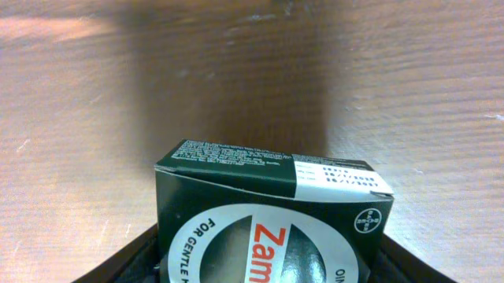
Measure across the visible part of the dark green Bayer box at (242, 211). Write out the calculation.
True size ~ 6.3 cm
Edges: (157, 211), (389, 211)
Apparent size = 389 - 157 = 232 px
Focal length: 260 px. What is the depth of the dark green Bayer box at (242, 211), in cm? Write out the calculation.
Distance from the camera = focal length * true size / apparent size = 260 * 6.3 / 232 = 7.1 cm
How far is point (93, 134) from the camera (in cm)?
11.6
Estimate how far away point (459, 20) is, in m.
0.093
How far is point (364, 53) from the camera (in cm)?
9.9
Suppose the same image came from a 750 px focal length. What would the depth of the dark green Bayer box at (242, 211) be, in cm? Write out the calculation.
Distance from the camera = focal length * true size / apparent size = 750 * 6.3 / 232 = 20.4 cm
